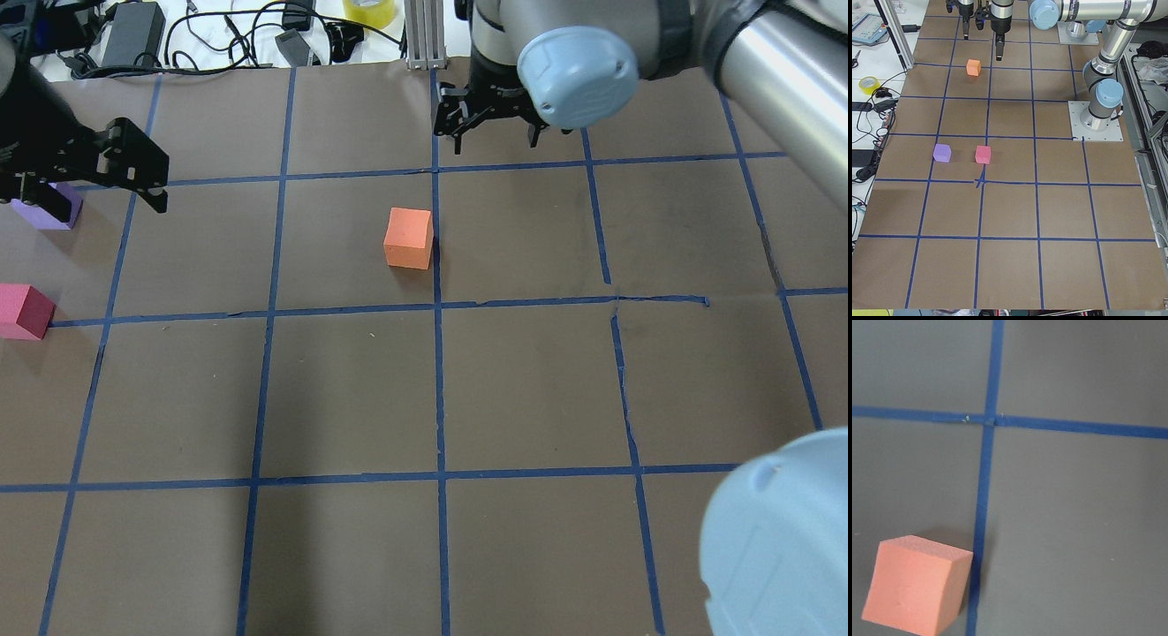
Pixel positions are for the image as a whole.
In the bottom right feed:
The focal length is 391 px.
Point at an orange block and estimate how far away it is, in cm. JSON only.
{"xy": [917, 586], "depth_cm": 29.3}
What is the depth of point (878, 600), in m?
0.295
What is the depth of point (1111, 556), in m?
0.348
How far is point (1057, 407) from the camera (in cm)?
34.1
